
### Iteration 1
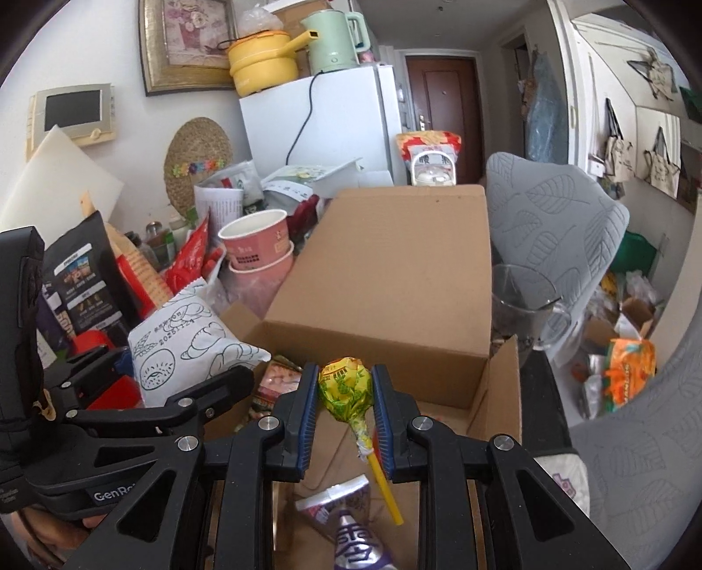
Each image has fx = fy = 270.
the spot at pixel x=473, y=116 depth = 259cm
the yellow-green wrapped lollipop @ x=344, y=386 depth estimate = 10cm
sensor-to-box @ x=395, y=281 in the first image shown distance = 27cm

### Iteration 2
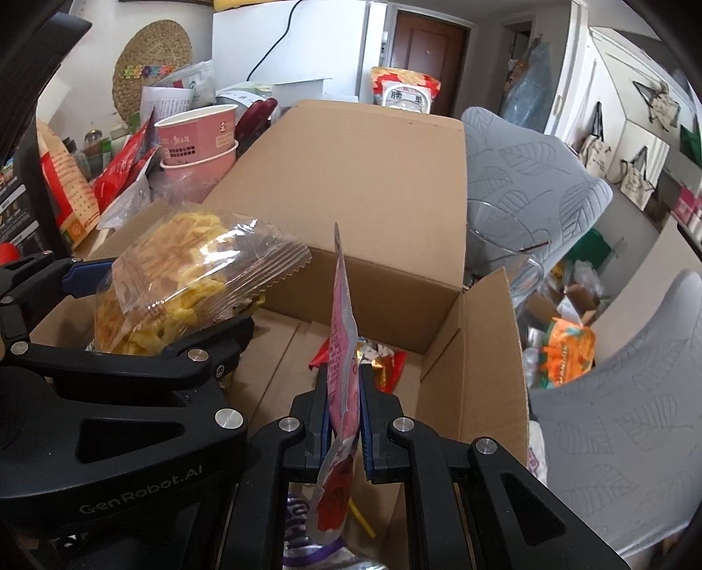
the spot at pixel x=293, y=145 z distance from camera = 24cm
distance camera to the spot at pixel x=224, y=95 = 33cm
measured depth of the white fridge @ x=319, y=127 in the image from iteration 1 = 70cm
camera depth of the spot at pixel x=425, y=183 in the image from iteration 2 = 22cm
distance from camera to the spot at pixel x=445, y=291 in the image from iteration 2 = 18cm
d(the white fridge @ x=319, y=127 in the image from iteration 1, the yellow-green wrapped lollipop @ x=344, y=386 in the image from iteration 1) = 82cm
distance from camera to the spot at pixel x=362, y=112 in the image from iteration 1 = 66cm
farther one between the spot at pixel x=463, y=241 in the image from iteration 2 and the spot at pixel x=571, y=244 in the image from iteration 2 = The spot at pixel x=571, y=244 in the image from iteration 2
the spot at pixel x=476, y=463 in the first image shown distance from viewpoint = 6cm
